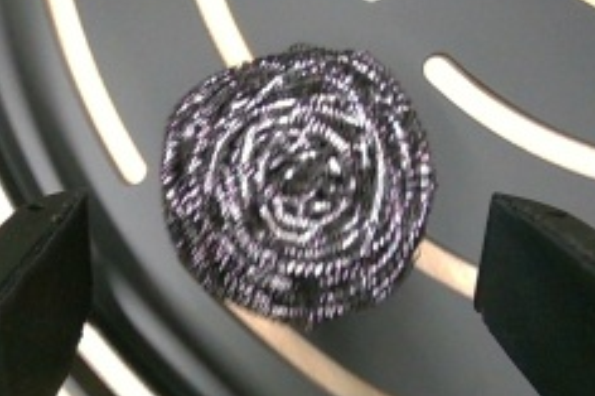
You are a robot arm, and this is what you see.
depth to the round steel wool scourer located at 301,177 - 4.2 inches
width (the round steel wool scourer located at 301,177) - 2.2 inches
